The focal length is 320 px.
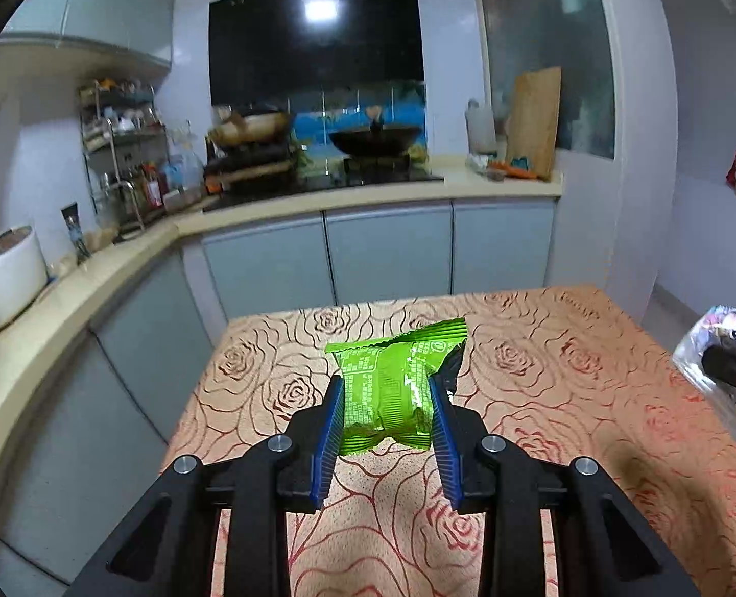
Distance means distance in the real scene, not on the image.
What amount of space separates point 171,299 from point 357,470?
73.2 centimetres

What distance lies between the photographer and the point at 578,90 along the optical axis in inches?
24.40

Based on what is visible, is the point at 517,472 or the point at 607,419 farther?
the point at 607,419

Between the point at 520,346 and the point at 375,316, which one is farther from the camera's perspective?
the point at 375,316

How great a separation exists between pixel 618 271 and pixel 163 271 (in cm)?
126.3

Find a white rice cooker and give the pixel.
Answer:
[8, 276]

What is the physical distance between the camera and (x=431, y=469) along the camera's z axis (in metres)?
0.240

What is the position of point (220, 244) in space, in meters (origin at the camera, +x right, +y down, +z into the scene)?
(-0.422, -0.157, 0.821)

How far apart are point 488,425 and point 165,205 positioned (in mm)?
1199

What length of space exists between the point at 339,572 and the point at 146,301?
2.283ft

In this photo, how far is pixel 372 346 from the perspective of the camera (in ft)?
0.404

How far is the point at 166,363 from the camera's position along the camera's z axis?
66.3 centimetres

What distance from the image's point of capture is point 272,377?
364 millimetres

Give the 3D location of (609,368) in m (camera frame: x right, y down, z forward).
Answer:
(0.303, 0.086, 0.304)

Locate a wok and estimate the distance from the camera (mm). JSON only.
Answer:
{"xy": [376, 141], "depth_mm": 881}

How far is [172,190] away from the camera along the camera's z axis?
103.4cm

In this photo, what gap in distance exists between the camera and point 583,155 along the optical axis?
0.690 m

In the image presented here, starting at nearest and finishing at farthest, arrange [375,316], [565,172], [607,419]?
1. [607,419]
2. [375,316]
3. [565,172]

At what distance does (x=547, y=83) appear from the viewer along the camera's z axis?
0.719 meters

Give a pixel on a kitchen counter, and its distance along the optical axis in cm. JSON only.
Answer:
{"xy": [332, 194], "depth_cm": 80.8}

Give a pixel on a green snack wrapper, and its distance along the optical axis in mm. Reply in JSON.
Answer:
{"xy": [394, 383], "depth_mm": 107}
